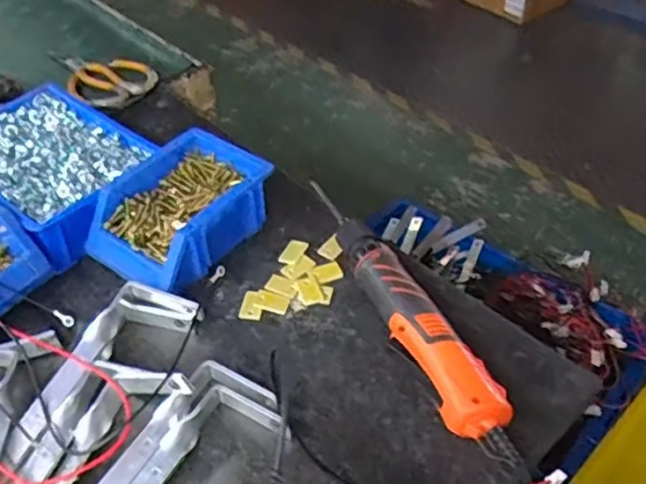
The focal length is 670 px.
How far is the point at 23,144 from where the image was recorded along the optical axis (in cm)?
66.9

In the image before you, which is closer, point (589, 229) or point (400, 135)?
point (589, 229)

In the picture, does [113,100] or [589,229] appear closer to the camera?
[113,100]

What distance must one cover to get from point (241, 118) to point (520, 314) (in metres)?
1.274

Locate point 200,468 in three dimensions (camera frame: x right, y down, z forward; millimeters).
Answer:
(-88, 162, 476)

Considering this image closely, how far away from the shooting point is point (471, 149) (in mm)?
2020

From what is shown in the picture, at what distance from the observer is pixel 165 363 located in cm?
54.2

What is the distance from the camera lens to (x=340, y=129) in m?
2.107

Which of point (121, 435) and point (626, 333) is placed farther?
point (626, 333)

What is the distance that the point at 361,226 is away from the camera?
0.605 metres

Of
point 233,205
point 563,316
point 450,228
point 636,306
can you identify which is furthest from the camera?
point 636,306

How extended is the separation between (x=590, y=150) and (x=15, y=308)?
5.829ft

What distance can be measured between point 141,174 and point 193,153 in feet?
0.175

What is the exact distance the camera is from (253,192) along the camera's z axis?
60.5 centimetres

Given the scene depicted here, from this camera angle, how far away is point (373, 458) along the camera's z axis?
48.1cm

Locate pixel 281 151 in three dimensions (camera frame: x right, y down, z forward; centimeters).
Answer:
(-13.4, -28.9, 213.7)

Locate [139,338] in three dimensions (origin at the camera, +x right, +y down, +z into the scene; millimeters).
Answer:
(-156, 82, 565)

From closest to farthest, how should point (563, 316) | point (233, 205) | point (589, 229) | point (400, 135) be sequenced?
point (233, 205) < point (563, 316) < point (589, 229) < point (400, 135)

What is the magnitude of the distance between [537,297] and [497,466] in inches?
30.83

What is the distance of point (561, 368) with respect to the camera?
1.724 ft

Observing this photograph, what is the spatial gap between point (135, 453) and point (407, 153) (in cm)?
163.5

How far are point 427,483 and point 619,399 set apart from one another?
2.814 feet

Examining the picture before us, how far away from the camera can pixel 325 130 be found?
2.117 m
